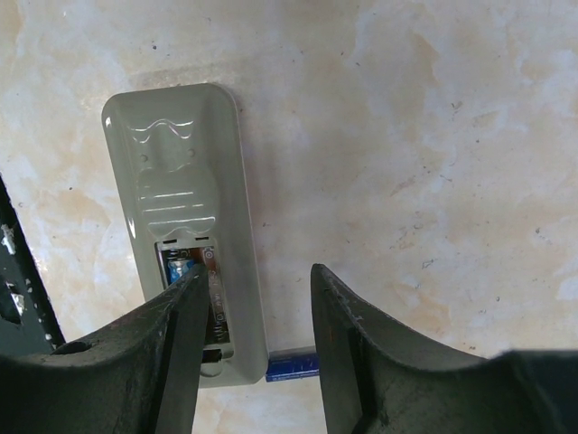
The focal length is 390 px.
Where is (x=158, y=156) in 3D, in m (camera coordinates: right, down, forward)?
(-0.047, -0.021, 0.137)

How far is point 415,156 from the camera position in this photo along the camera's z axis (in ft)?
0.54

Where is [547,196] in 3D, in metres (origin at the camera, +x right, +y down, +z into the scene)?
(0.111, -0.009, 0.172)

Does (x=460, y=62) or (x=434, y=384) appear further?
(x=460, y=62)

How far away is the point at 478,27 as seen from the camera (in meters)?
0.15

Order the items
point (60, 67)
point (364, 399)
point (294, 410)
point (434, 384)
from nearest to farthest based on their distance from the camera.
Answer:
1. point (434, 384)
2. point (364, 399)
3. point (60, 67)
4. point (294, 410)

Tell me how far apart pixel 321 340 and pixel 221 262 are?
2.02 inches

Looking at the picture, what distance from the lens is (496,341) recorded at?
0.639ft

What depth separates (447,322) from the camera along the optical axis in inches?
7.49

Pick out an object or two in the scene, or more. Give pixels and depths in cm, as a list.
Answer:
- table [474, 181]: 16.8 cm
- loose battery [292, 366]: 18.7 cm
- remote control [181, 181]: 14.0 cm

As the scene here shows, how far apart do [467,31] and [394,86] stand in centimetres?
3.2

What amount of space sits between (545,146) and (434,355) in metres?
0.13

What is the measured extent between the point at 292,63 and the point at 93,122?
8.3cm

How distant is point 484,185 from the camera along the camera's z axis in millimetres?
169

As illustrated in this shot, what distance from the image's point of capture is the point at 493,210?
173mm

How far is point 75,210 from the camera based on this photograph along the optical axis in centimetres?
16.5

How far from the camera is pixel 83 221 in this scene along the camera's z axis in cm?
16.7

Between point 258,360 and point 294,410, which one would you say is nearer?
point 258,360
